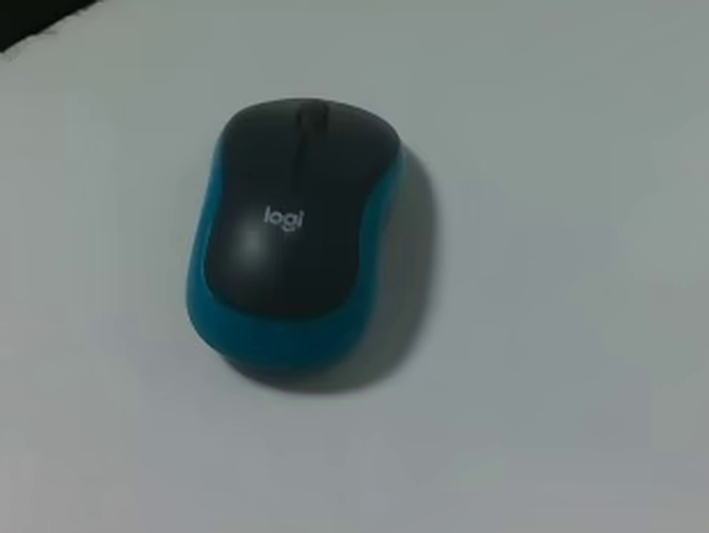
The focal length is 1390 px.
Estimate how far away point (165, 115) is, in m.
0.465
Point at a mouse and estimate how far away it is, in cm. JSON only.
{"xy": [305, 168], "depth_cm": 40.2}
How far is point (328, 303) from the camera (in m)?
0.385
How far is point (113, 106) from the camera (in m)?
0.467
